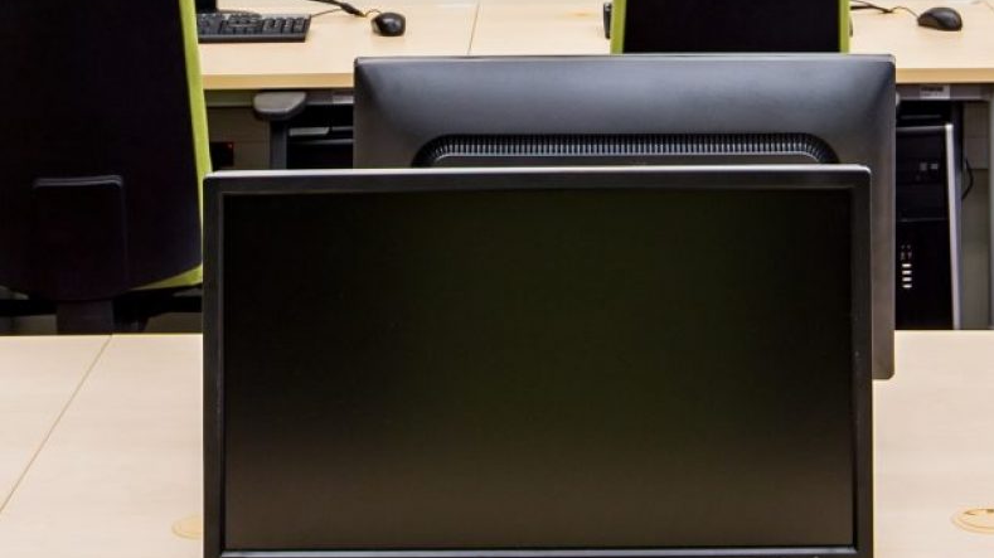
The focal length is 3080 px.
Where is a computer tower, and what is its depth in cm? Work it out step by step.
Location: (929, 221)
Edges: (926, 326), (929, 112)
Size in pixels = sqrt((929 - 926)**2 + (326 - 112)**2) = 214 px
Actual size ~ 33.2 cm
Distance = focal length * actual size / size in pixels = 3080 * 33.2 / 214 = 477.8 cm
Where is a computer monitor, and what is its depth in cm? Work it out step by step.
Location: (537, 393)
Edges: (209, 398), (869, 388)
Size in pixels = sqrt((869 - 209)**2 + (398 - 388)**2) = 660 px
Actual size ~ 50.0 cm
Distance = focal length * actual size / size in pixels = 3080 * 50.0 / 660 = 233.3 cm
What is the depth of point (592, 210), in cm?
232.6
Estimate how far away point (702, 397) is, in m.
2.343
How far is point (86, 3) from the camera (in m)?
4.059
